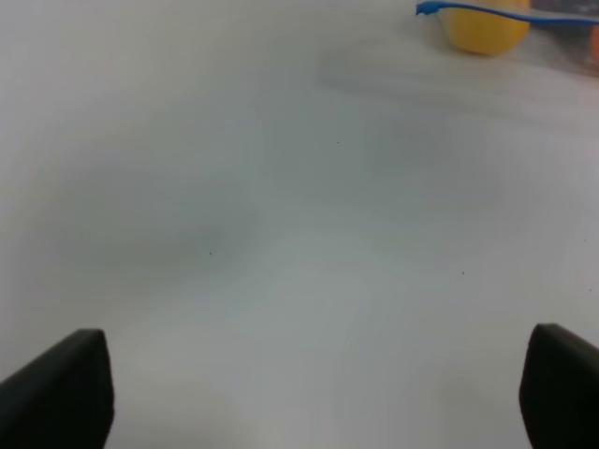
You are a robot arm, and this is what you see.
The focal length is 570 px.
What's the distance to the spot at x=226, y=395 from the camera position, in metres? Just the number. 0.345
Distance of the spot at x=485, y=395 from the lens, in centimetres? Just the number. 34.8
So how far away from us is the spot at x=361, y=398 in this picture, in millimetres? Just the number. 344
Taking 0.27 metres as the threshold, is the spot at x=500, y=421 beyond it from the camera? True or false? True.
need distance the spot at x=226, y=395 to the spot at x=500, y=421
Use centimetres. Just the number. 16.4
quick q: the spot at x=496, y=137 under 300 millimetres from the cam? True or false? False.
